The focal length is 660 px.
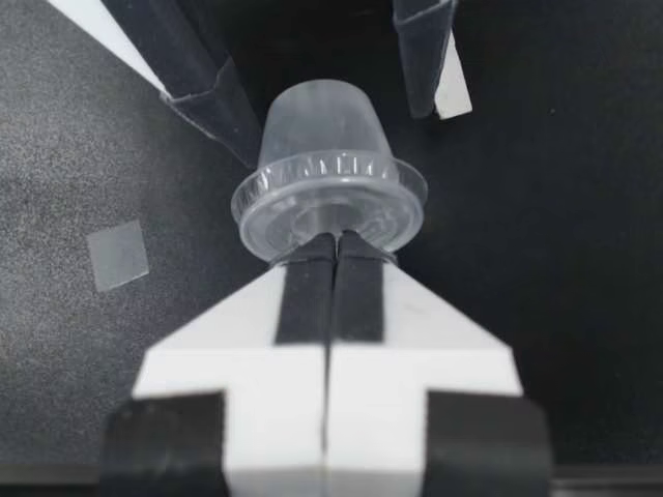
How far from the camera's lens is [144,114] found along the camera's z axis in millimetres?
200

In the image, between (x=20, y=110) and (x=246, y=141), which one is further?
(x=20, y=110)

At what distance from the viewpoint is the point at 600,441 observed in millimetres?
160

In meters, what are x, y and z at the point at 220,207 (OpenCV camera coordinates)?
(-0.031, -0.015, 0.192)

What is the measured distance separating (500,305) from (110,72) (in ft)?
0.448

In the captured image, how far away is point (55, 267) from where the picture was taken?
20.6cm

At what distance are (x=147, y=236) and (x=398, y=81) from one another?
0.282 feet

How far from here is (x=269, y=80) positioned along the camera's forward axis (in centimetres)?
19.0

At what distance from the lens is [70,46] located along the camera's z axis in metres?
0.209

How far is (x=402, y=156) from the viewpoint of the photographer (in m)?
0.178

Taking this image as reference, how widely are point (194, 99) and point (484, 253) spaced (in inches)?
3.22

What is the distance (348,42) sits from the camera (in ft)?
0.605

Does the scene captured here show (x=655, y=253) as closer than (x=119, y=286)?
Yes

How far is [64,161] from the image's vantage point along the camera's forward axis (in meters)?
0.207

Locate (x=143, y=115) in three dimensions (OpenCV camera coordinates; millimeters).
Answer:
(-56, -43, 201)

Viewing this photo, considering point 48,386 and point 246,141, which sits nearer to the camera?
point 246,141

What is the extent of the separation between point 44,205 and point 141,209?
0.115ft

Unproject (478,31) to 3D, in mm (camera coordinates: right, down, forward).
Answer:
(40, -60, 175)

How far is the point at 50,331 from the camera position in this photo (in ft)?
0.671

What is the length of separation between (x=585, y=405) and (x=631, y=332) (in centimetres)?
2.1

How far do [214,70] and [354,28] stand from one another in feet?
0.199
